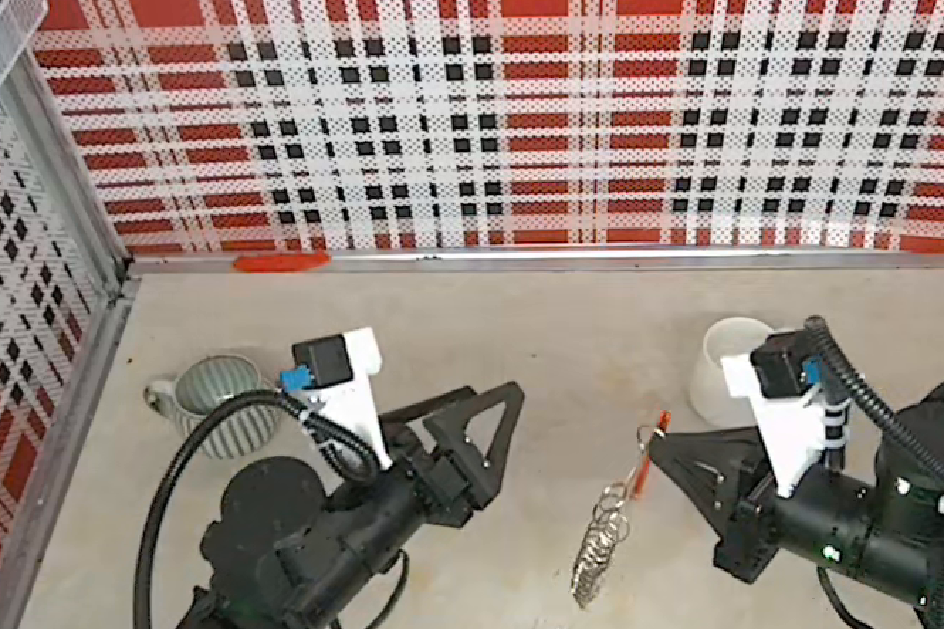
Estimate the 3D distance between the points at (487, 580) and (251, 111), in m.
0.572
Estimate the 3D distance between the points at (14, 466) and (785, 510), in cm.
83.1
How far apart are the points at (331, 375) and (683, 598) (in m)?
0.462
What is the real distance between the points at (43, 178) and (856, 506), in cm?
95.3
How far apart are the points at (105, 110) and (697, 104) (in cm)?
64.6
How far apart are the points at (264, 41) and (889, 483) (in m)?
0.808
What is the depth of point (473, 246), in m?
1.304
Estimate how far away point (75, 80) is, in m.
1.097
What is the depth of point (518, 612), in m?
0.955
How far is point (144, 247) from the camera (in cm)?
128.3
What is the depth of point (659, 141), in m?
1.184
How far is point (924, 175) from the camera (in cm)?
121.7
